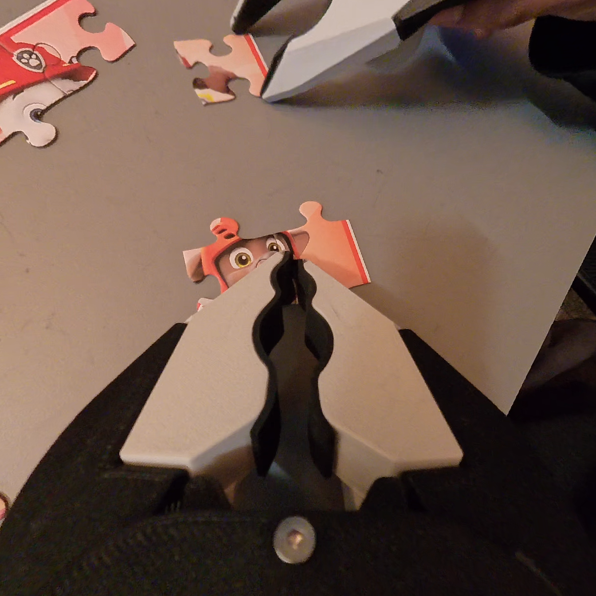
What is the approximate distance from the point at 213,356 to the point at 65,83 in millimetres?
135

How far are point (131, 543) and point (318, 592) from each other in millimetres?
26

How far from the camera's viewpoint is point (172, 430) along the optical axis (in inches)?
2.73

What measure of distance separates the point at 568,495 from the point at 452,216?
0.152 m

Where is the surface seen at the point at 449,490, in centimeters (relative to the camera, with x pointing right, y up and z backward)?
(2.5, -3.2, -6.0)

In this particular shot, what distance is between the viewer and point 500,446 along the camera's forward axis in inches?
2.63

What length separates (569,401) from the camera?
0.760 ft

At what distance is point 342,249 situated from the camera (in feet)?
0.542

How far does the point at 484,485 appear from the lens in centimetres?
6.1

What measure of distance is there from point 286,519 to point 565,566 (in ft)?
0.132

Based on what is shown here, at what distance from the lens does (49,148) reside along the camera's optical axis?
13.6 cm

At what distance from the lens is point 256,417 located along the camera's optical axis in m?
0.072

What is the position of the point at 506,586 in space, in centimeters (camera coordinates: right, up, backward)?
(2.7, -3.7, -4.6)

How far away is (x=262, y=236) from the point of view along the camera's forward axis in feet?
0.509

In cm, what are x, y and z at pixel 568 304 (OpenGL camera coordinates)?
(31.5, -0.7, -41.5)

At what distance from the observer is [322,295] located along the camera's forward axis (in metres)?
0.109

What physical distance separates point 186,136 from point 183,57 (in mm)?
40
